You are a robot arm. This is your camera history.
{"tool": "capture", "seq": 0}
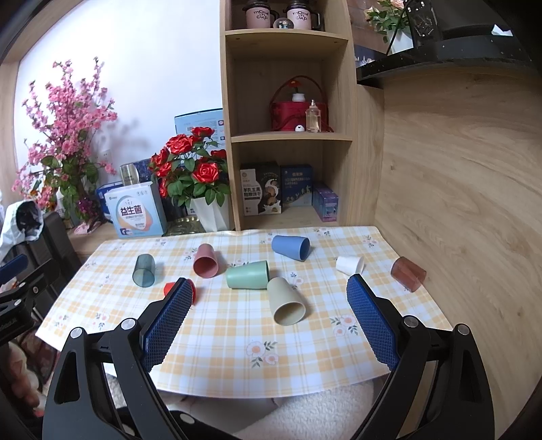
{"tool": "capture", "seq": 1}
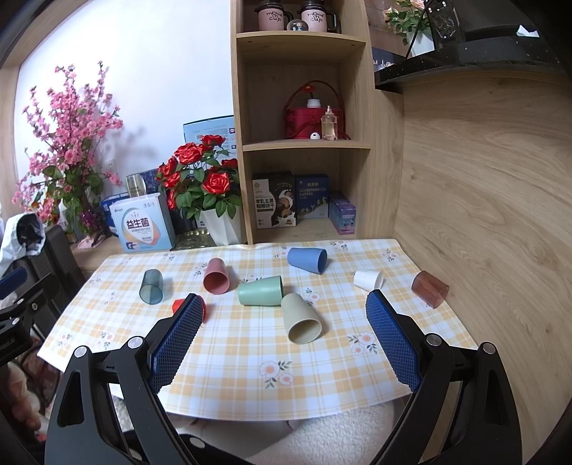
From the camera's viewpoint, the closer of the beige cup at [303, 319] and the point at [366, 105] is the beige cup at [303, 319].
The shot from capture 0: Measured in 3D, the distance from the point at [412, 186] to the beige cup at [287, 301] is 19.4 inches.
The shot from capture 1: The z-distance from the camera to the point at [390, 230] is 30.9 inches.
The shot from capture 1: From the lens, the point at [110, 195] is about 39.6 inches away.
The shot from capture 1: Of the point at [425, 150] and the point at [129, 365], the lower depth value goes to the point at [129, 365].
